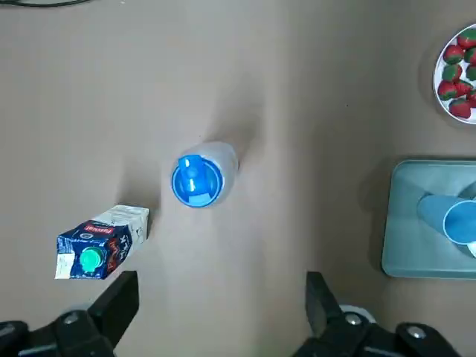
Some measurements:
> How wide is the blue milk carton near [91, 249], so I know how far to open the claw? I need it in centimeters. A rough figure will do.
10 centimeters or so.
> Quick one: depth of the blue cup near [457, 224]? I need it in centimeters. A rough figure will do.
Roughly 55 centimeters.
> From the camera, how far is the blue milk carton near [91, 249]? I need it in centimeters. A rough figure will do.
Roughly 43 centimeters from the viewpoint.
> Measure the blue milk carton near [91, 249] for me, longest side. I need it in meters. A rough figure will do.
My estimate is 0.19 meters.
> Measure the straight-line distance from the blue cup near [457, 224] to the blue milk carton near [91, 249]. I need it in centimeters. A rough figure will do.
Best guess: 65 centimeters.
